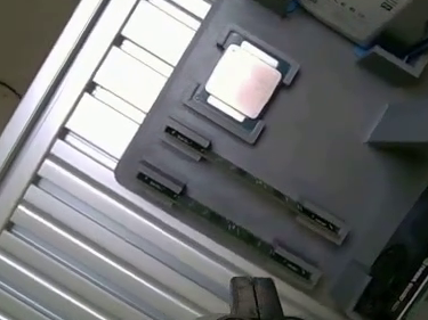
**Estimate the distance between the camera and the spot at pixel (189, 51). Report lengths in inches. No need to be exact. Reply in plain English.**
It's roughly 13 inches from the lens.

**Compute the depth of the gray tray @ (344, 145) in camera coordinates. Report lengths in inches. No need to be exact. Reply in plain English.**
Roughly 13 inches.

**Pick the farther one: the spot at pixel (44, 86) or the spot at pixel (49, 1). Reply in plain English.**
Farther: the spot at pixel (49, 1)

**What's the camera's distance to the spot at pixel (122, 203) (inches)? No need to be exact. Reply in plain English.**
I'd estimate 13 inches.

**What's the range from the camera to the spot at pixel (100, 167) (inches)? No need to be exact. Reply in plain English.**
Looks like 13 inches.

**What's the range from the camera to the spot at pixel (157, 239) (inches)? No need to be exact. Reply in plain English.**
13 inches from the camera.

